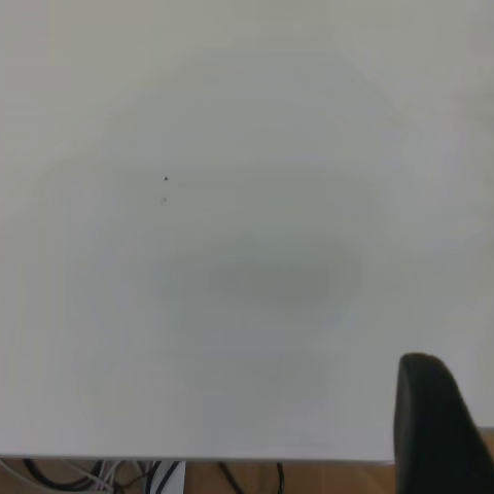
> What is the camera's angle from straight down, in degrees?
27°
